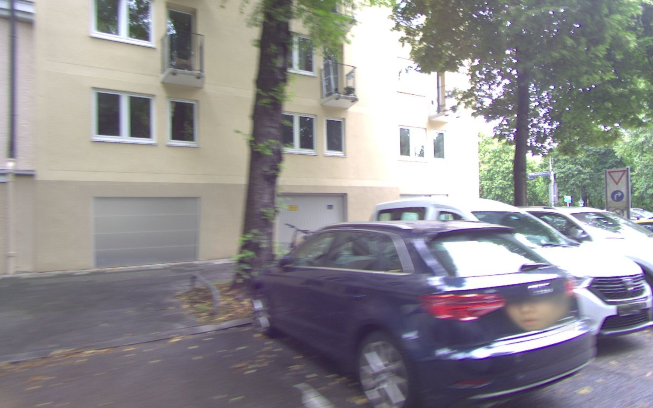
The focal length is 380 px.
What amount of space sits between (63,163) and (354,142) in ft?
31.2

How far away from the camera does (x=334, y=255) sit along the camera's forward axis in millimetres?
3652

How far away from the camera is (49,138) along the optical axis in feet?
33.0

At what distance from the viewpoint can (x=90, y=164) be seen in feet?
34.5

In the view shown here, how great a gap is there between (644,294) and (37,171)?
41.4ft

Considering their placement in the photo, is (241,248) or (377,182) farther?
(377,182)

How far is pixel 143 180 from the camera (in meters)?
11.2

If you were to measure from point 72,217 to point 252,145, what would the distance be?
6.64 metres

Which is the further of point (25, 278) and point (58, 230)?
point (58, 230)

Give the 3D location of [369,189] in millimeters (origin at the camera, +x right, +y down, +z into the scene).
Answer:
(1726, -555, 15347)

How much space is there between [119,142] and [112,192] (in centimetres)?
140

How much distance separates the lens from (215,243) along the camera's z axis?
40.0ft

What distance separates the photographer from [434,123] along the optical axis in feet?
56.4

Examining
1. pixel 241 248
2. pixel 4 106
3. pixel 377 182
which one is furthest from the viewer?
pixel 377 182

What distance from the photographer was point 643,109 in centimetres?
910

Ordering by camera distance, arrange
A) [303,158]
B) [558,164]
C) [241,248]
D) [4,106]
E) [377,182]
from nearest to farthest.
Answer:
[241,248]
[4,106]
[303,158]
[377,182]
[558,164]

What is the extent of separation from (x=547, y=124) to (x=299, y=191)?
29.9 ft

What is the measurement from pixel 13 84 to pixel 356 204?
1100 cm

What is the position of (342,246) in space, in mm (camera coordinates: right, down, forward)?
(157, 397, 3776)

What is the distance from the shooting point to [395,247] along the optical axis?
2.96 m

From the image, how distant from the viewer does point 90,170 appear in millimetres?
10529

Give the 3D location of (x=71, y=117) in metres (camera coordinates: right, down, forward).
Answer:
(-6.87, -2.26, 10.31)

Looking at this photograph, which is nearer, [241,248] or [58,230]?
[241,248]
